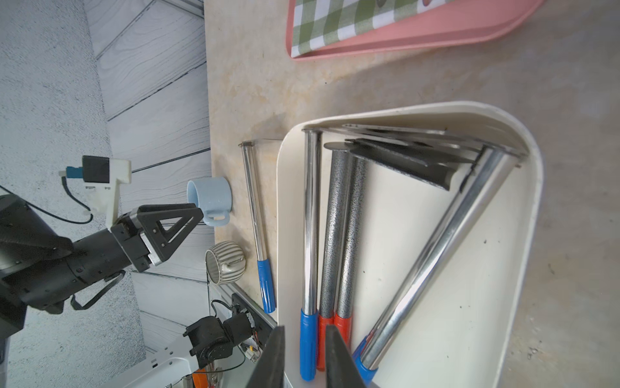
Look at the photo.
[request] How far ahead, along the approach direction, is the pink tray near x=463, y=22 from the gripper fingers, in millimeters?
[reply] 180
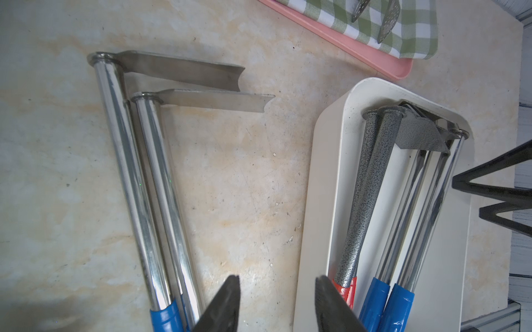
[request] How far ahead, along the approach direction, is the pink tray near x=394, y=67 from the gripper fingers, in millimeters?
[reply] 304
